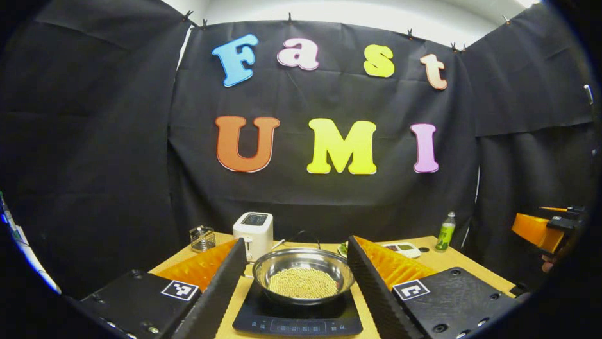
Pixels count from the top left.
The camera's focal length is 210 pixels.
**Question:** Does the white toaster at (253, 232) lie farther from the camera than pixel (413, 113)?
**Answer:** no

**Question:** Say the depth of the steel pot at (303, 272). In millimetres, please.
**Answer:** 506 millimetres

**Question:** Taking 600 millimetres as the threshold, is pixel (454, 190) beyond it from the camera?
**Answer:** yes

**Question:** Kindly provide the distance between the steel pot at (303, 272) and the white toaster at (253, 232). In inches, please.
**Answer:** 8.8 inches

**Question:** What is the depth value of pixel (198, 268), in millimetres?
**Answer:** 95 millimetres

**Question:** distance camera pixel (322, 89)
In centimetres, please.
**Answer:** 96.0 centimetres

